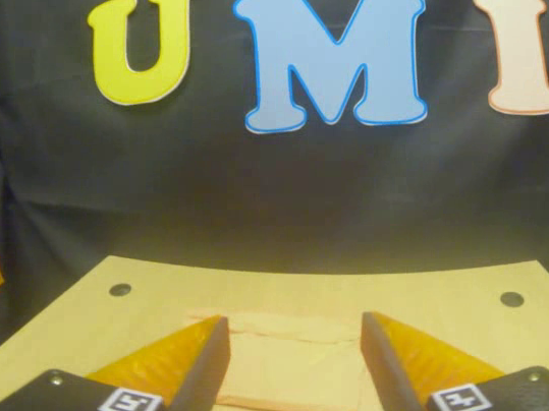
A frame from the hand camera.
Question: How far is the peach shirt near (282, 372) from where the picture was taken (inches)? Just the number.
Answer: 11.3

Question: Which is farther from the spot the photo was taken from, the spot at pixel (50, 67) or the spot at pixel (312, 344)?
Answer: spot at pixel (50, 67)

Question: Which is farther away in this picture, the spot at pixel (72, 134) or the spot at pixel (526, 166)?
Answer: spot at pixel (72, 134)

Question: From this vantage point, how far off is the spot at pixel (287, 216) (inches)? Just the number.
Answer: 19.7

Question: Less than 40 inches between the lens and the spot at pixel (427, 191)? True or false?
Answer: True.

Question: From the camera, how far is the spot at pixel (359, 277) (inches)? Just the number.
Answer: 18.1

